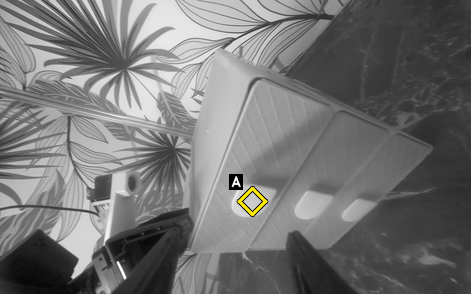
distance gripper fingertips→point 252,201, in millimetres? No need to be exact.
approx. 56 millimeters
